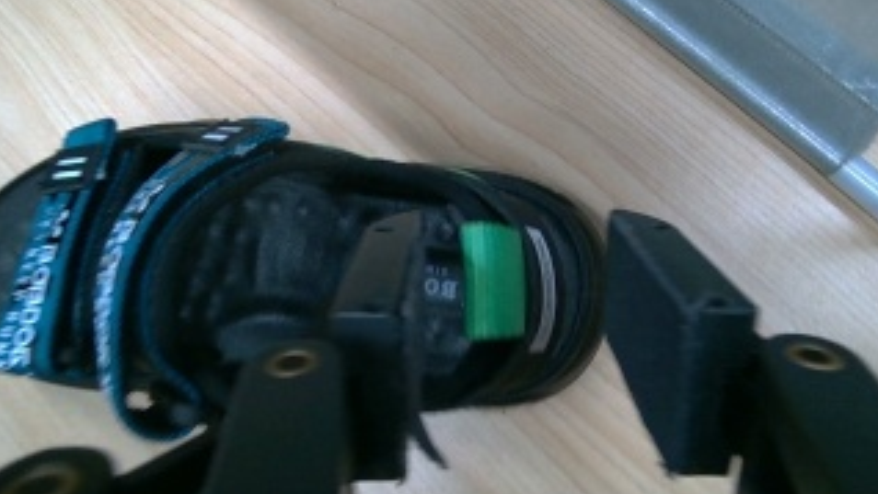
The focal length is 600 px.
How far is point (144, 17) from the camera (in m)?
0.22
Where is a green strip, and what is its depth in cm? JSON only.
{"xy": [492, 247], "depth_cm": 10.2}
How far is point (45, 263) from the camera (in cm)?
14.4
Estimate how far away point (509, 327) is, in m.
0.10
